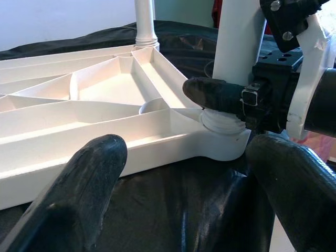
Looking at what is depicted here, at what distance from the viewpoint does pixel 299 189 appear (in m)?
0.070

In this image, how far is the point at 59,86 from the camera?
317mm

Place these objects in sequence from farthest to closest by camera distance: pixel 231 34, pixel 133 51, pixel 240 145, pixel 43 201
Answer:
1. pixel 133 51
2. pixel 240 145
3. pixel 231 34
4. pixel 43 201

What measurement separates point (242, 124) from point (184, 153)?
0.203 ft

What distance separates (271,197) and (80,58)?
1.312 ft

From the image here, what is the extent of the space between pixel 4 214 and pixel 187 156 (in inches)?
6.25

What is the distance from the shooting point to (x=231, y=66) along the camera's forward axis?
0.567ft

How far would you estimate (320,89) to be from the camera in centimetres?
13.2

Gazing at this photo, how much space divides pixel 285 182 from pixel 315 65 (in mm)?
88

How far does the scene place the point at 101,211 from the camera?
7.4cm

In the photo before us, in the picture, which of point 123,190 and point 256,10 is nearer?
point 256,10

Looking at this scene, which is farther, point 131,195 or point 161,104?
point 161,104

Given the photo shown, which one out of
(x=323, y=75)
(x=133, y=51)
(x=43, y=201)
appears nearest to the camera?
(x=43, y=201)

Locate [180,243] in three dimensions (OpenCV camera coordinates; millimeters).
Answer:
(6, 84, 152)

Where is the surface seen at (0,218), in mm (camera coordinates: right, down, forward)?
(-129, 71, 162)

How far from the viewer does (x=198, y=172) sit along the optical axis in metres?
0.203

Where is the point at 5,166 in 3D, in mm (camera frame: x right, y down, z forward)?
(-153, 39, 197)

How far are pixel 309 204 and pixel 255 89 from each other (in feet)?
0.326

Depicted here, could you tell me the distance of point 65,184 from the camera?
61mm

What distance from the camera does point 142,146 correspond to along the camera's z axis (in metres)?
0.191

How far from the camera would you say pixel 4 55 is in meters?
0.468

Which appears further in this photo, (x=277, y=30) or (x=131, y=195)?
(x=131, y=195)

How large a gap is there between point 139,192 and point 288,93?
139 mm
